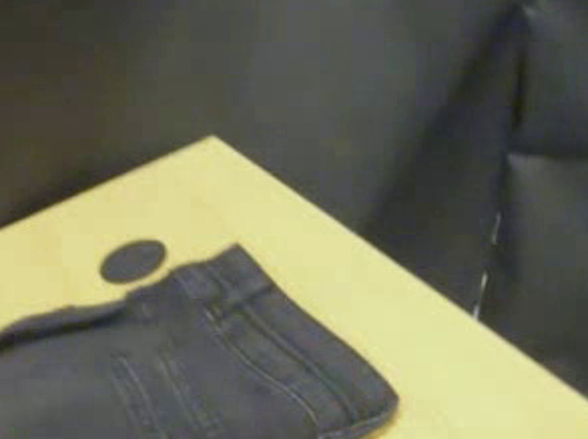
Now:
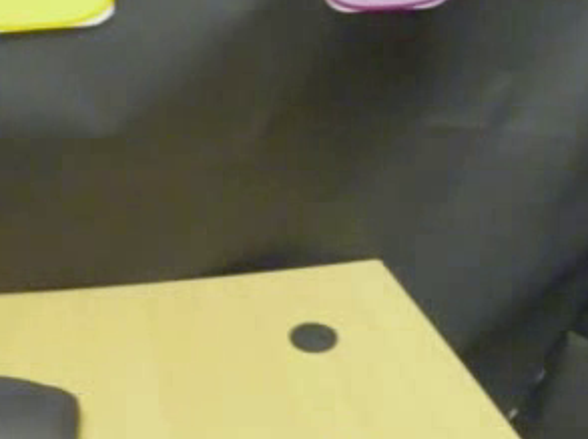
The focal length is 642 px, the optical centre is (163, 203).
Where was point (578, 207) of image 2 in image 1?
out of view
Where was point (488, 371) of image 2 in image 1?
[417, 240]
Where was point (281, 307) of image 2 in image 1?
[91, 236]
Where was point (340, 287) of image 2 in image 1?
[166, 187]
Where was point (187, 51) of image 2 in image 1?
out of view
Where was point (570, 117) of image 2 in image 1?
out of view
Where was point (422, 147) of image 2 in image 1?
out of view
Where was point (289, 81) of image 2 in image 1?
out of view
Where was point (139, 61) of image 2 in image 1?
out of view
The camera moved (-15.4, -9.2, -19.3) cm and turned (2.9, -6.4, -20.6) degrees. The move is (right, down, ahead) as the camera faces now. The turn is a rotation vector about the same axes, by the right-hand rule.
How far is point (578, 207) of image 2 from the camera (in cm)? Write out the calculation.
In image 1: out of view, so can't triangulate
Estimated depth ~ 74.5 cm
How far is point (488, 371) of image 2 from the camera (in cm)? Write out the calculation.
In image 1: (417, 240)
Lens distortion: too large to triangulate
Estimated depth ~ 87.5 cm
